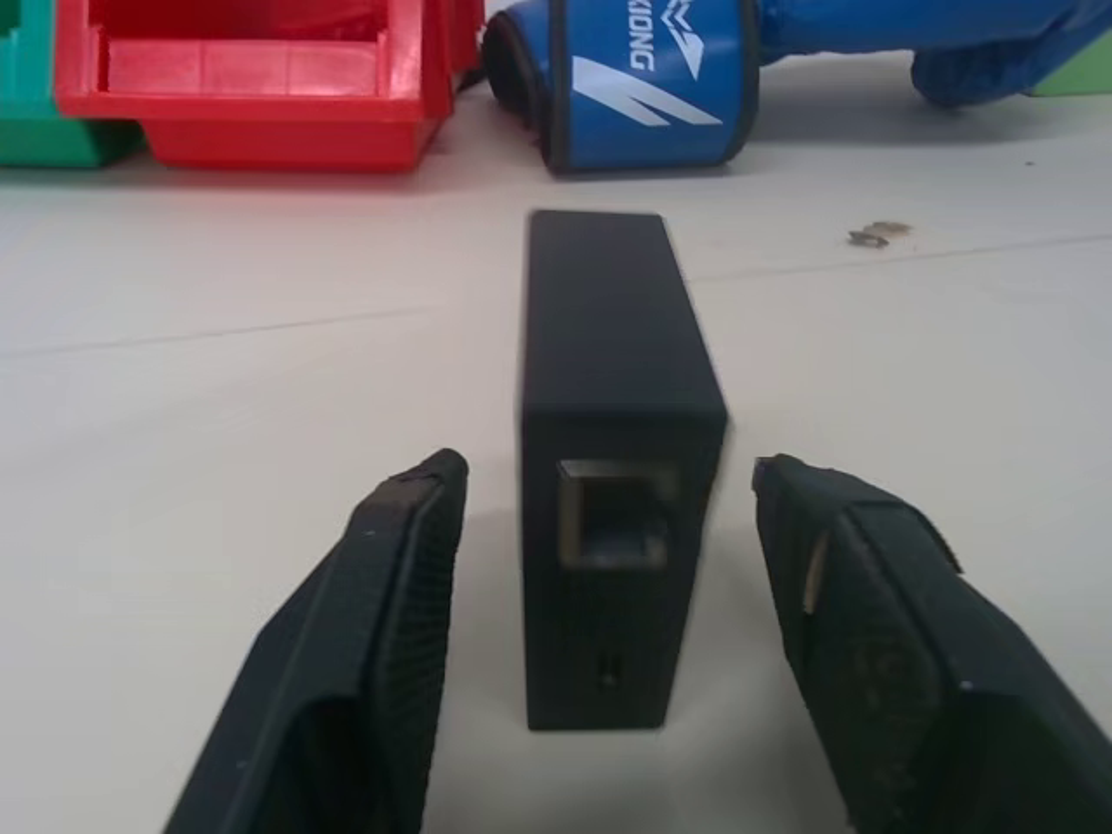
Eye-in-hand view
true length of the small black box	7.9 centimeters
distance from camera to the small black box	7.4 centimeters
the small black box grip opening	2.2 centimeters
